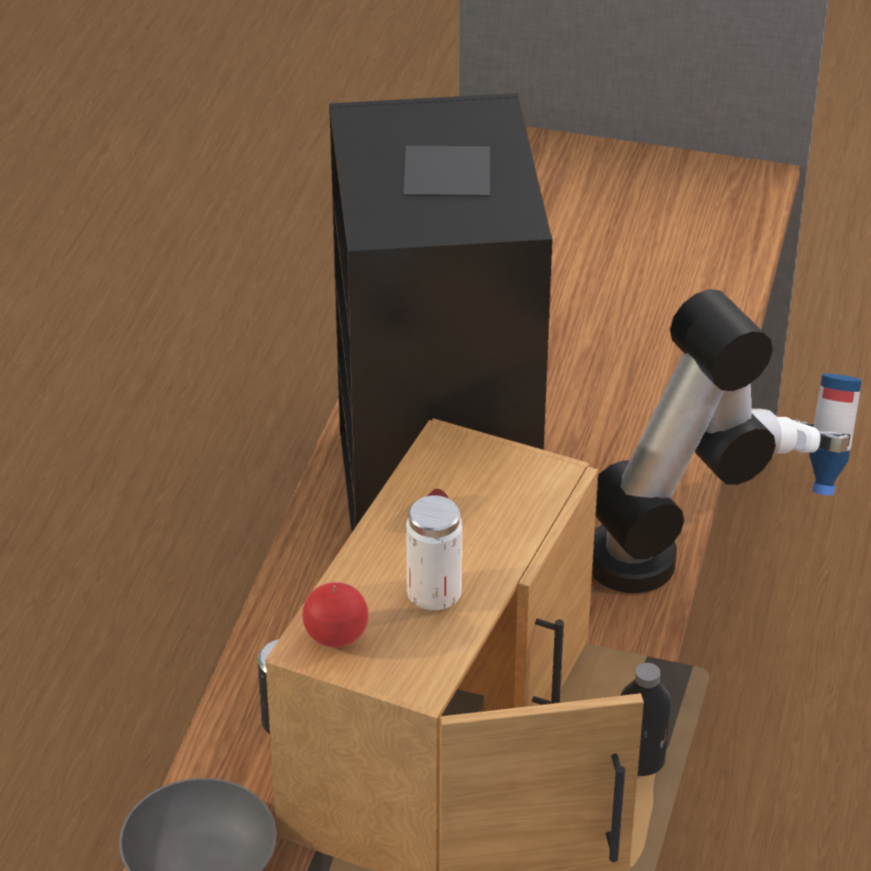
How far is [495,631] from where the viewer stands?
10.499 feet

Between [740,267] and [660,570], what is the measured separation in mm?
750

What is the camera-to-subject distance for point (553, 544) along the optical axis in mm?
2895

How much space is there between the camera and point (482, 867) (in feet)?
9.332

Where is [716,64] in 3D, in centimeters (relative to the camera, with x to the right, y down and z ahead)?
(46.1, -61.0, 396.2)

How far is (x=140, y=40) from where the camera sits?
5.536 metres

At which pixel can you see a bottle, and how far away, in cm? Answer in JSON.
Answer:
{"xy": [833, 420], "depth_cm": 332.7}

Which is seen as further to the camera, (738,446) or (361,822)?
(738,446)

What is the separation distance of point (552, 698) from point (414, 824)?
270mm

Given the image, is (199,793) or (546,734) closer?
(546,734)

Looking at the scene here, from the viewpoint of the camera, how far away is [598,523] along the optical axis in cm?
337.4

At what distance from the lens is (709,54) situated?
395.3cm

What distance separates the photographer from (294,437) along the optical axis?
14.686ft

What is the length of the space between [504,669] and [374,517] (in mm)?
341

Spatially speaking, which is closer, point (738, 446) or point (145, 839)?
point (145, 839)

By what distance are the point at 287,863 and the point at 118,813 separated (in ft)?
3.067

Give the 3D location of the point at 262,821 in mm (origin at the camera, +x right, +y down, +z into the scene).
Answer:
(-209, 468, 2921)

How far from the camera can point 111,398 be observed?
4562mm
